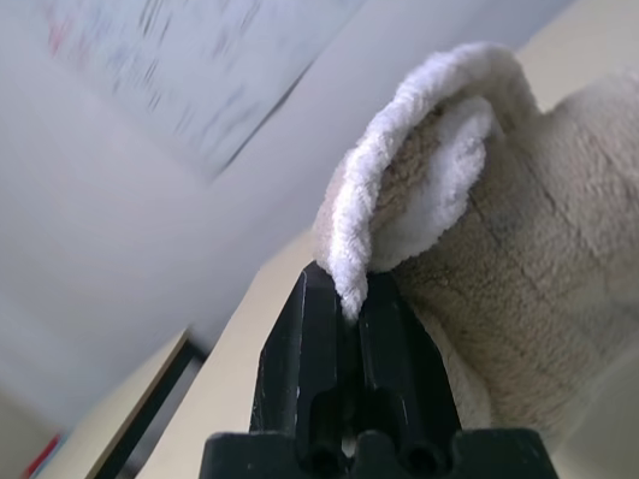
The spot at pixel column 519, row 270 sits 0.12 meters from the camera.
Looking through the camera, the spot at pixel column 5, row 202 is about 1.58 meters away.
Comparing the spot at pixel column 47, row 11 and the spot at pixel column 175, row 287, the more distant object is the spot at pixel column 175, row 287.
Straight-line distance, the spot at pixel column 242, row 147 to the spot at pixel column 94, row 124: 0.46 meters.
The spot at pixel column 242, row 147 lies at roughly 1.29 meters from the camera.
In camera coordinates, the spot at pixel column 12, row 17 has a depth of 1.23 meters.
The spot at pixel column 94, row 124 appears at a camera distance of 1.35 meters.
